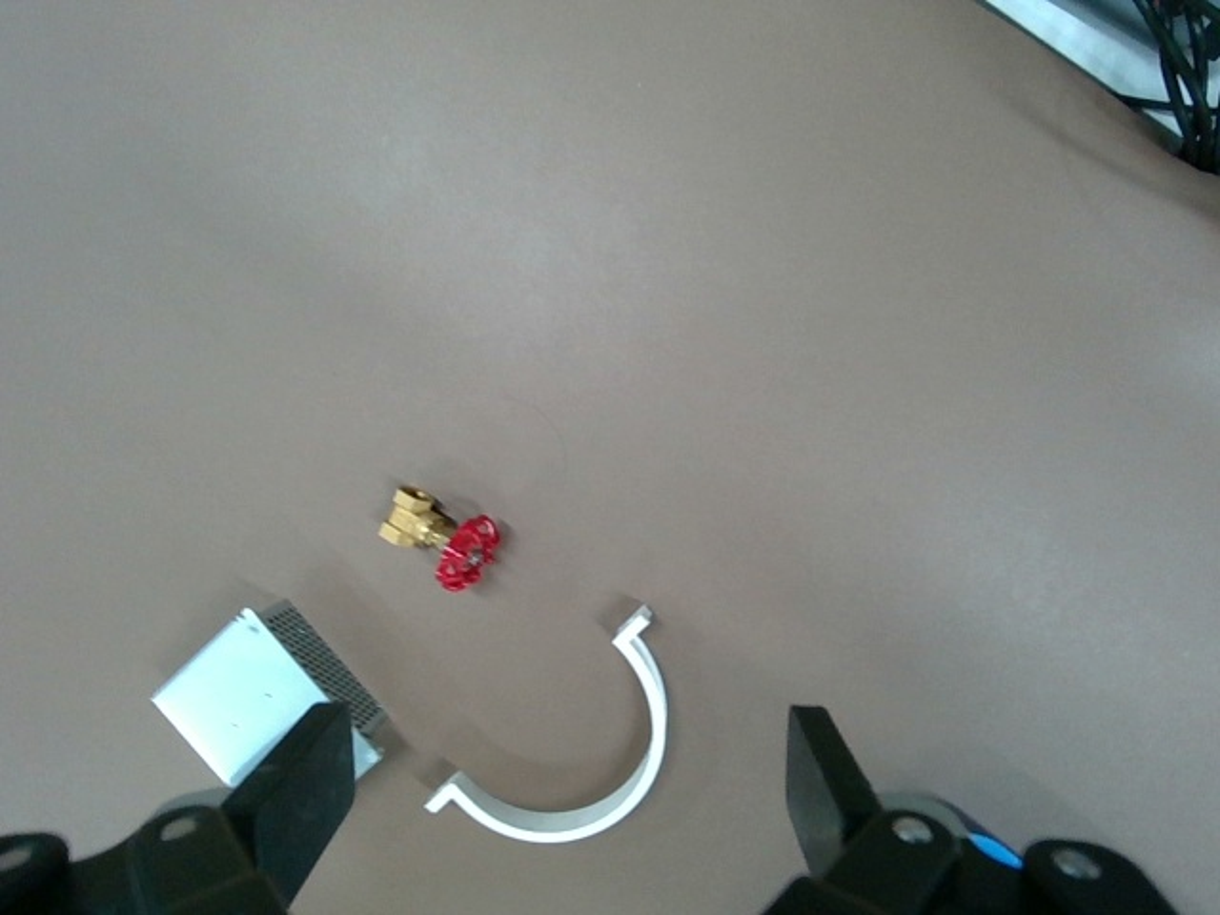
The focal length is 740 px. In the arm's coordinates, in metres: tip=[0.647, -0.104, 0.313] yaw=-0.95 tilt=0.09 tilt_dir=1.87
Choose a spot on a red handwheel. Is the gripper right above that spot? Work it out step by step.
Red handwheel: pixel (471, 544)
Spot straight below the gripper: (644, 532)
Gap right in the picture: about -0.103 m
Gap up in the picture: about -0.001 m
Picture right, in the arm's axes = (cos(yaw), sin(yaw)) = (cos(-0.95), sin(-0.95)) = (0.582, -0.813)
Picture up, in the arm's axes = (-sin(yaw), cos(yaw)) = (0.813, 0.582)
Move = gap right * picture right + gap up * picture up = -0.103 * (0.582, -0.813) + (-0.001) * (0.813, 0.582) = (-0.061, 0.083) m
Goal = tip + move = (0.647, -0.104) + (-0.061, 0.083) = (0.586, -0.021) m
Distance to move = sqrt((-0.061)^2 + 0.083^2) = 0.103 m
Lined up (within 0.02 m)? 0.103 >= 0.02, so no
